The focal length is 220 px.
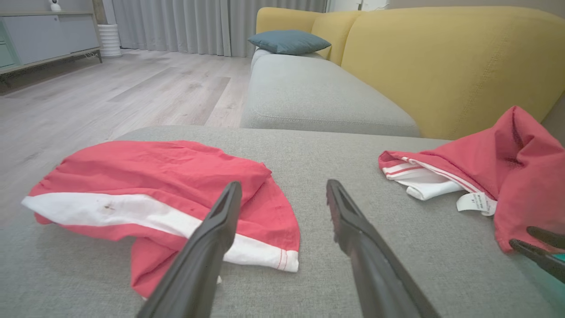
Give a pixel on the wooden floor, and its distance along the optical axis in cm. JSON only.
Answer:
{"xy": [111, 92], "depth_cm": 157.3}

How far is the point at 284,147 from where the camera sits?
1.215 feet

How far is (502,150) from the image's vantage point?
28.3cm

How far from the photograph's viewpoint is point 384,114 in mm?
661

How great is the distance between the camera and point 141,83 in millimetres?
1828

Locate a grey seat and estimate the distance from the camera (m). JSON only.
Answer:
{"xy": [309, 92], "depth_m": 0.710}

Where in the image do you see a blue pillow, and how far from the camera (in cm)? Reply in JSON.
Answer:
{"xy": [289, 42], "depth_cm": 151.1}

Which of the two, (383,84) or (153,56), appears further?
(153,56)

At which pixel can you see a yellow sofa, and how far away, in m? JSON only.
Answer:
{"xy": [441, 58], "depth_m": 0.644}

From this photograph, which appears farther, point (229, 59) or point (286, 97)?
point (229, 59)

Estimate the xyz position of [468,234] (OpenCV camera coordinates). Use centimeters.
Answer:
(21.0, 7.5, 23.6)

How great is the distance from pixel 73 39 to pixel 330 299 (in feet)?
9.752

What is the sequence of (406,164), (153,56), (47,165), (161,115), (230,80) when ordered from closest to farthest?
1. (406,164)
2. (47,165)
3. (161,115)
4. (230,80)
5. (153,56)

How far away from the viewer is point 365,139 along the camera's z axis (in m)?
0.438

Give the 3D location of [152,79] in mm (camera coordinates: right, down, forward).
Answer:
(-1197, -823, 1950)

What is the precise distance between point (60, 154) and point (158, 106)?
0.645m

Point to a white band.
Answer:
(141, 210)

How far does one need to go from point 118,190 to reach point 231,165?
0.107m

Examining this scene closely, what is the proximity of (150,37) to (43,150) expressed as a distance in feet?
9.939

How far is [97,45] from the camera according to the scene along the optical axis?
223.9 centimetres

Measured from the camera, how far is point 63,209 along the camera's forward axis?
0.554ft

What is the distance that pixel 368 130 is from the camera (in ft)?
2.071
